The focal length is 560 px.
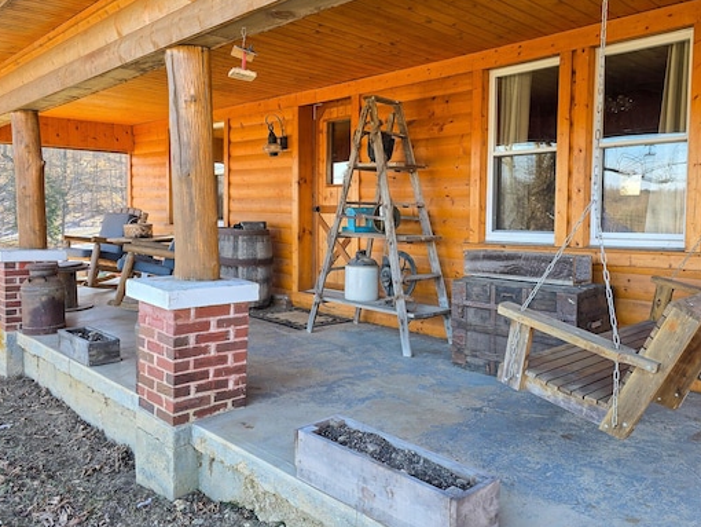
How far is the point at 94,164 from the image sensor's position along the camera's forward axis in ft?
55.9

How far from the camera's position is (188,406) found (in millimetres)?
2750

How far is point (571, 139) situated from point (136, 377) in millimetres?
3124

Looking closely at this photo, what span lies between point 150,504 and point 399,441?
1418 millimetres

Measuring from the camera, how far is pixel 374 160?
485 cm

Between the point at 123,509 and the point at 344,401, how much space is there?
117 centimetres

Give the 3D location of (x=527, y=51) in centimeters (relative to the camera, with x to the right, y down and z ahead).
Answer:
(127, -152, 390)

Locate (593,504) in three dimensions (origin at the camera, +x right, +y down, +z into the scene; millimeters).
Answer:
(853, 844, 1953)

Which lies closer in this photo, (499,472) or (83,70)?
(499,472)

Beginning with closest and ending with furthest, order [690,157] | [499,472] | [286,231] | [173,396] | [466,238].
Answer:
[499,472], [173,396], [690,157], [466,238], [286,231]

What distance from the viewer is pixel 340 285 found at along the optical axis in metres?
5.90

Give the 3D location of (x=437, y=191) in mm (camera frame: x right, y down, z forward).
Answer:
(740, -605, 4664)

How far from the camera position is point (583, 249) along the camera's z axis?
3.65m

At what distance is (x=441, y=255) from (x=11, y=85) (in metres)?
4.01

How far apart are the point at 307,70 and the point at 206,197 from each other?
252 cm

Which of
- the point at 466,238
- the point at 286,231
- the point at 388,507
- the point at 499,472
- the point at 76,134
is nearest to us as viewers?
the point at 388,507

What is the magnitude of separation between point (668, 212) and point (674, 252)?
0.94ft

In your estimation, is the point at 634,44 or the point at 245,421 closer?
the point at 245,421

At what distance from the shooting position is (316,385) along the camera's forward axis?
328 centimetres

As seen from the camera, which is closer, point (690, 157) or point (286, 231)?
point (690, 157)

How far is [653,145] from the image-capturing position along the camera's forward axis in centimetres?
343

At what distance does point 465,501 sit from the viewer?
1.60 metres

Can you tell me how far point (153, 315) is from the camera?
111 inches
